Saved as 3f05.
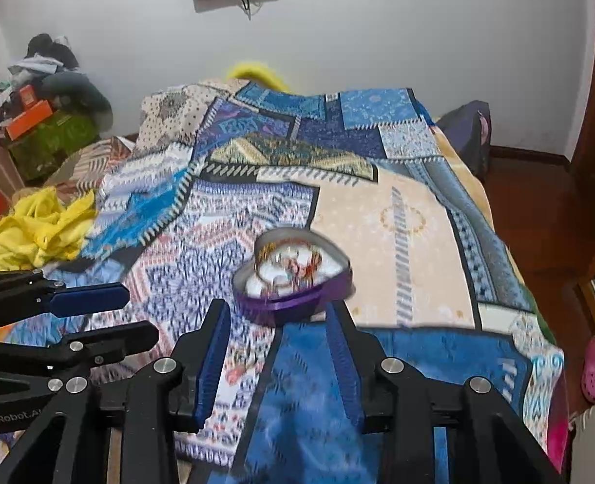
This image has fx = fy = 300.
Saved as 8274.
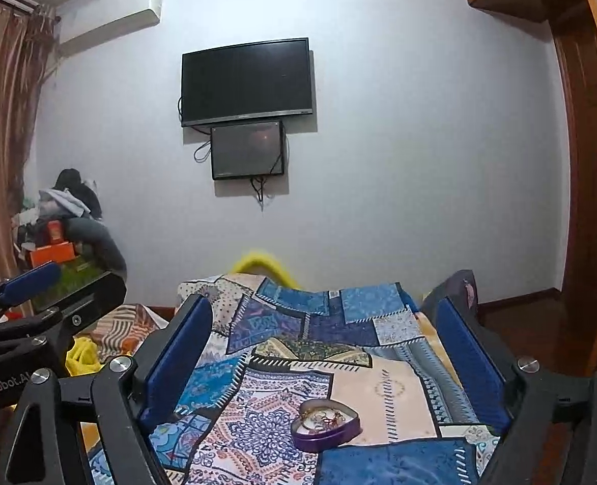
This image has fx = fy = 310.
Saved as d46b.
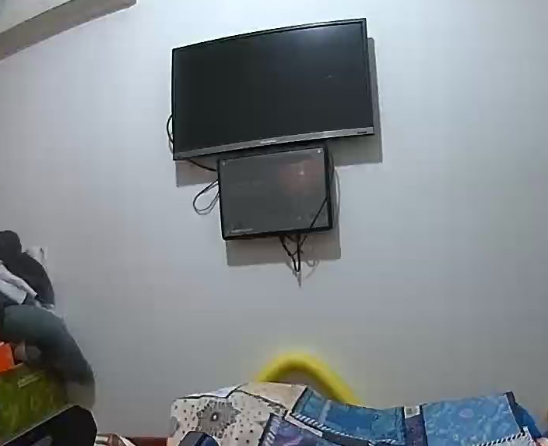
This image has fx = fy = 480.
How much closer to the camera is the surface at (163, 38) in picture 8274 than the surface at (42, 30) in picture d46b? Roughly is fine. 48 centimeters.
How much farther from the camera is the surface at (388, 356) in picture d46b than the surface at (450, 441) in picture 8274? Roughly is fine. 130 centimeters.
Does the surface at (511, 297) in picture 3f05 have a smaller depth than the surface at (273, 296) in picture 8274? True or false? True.
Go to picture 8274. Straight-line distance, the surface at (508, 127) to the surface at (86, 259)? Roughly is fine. 270 centimeters.
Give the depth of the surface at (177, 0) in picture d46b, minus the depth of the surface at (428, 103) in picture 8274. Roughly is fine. 32 centimeters.
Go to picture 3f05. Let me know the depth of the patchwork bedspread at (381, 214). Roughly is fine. 34 centimeters.
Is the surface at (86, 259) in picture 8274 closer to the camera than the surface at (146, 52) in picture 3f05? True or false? False.
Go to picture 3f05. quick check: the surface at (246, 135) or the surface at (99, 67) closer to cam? The surface at (246, 135).
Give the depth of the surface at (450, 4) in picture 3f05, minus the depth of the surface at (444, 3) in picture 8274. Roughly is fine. -42 centimeters.
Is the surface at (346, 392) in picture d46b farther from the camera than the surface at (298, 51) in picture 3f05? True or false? True.
